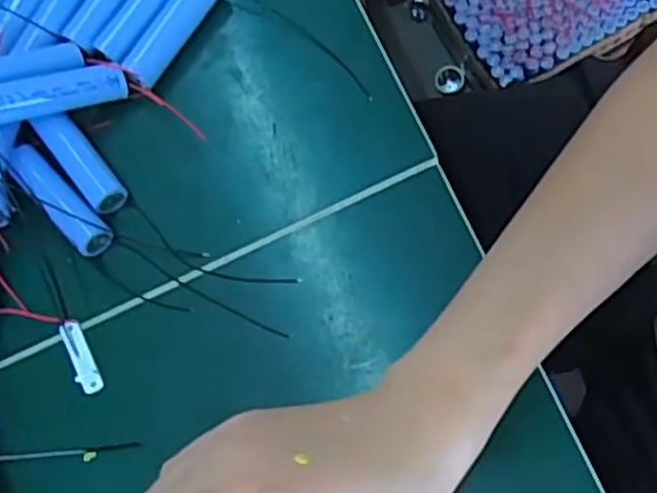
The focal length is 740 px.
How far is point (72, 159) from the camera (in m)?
0.362
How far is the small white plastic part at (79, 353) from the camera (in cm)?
35.6
